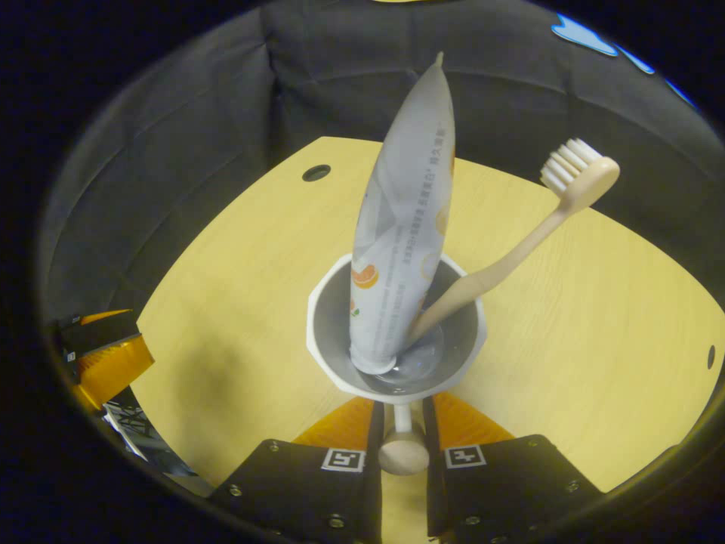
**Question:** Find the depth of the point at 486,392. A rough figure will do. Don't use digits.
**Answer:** Seventeen centimetres

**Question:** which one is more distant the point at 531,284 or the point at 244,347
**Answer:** The point at 244,347

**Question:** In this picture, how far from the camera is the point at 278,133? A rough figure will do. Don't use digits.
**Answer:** Seventy centimetres

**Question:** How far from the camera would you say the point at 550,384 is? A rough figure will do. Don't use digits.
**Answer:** Fifteen centimetres

